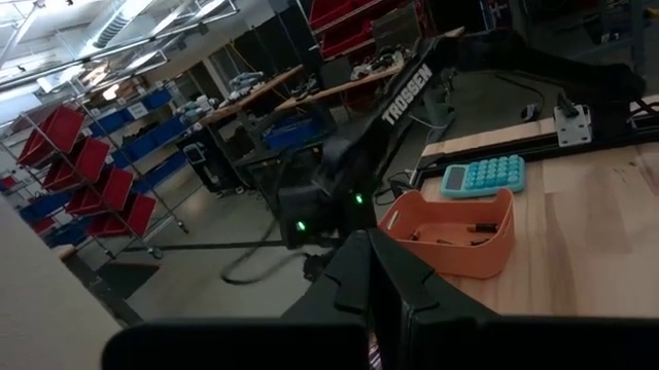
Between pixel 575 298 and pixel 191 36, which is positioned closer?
pixel 575 298

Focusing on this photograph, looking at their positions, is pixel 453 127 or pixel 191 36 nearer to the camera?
pixel 453 127

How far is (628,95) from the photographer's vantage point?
55.2 cm

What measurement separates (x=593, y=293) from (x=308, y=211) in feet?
1.193

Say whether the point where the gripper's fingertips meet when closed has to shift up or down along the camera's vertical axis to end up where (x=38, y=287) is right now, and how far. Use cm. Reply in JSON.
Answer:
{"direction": "down", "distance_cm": 1.8}

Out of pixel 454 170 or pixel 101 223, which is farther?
pixel 101 223

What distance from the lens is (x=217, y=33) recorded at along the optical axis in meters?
4.910

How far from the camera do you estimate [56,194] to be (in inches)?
144.74

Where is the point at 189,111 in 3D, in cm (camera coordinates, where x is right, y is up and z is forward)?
(-154.6, 83.5, 362.3)

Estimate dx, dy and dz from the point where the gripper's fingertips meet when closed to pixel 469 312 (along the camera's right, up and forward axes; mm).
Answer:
(14, -2, -53)

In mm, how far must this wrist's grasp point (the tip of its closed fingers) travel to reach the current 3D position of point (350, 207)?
329

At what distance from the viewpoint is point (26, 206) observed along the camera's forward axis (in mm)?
3659

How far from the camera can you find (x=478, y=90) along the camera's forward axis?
3.281 m

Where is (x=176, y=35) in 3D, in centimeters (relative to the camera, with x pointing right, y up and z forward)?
(-237.5, 233.9, 506.4)

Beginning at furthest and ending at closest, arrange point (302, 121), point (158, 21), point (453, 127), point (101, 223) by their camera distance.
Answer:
point (158, 21), point (101, 223), point (302, 121), point (453, 127)

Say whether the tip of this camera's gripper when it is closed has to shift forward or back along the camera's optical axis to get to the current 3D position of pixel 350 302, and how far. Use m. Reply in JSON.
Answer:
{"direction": "back", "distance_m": 0.048}

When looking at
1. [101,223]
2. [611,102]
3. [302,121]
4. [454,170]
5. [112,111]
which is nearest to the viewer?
[611,102]

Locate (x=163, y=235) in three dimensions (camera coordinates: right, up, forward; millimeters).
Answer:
(-2002, -572, 3942)

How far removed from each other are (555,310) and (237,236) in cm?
291.8

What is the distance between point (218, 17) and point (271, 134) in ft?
8.860

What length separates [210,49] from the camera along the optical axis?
4986mm

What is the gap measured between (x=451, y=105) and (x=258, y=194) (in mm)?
2241

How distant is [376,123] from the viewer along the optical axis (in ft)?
1.380

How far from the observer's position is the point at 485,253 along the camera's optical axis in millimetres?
462

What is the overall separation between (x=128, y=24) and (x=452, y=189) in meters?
5.880

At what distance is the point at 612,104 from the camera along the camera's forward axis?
565mm

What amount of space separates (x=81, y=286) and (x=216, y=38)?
5557 millimetres
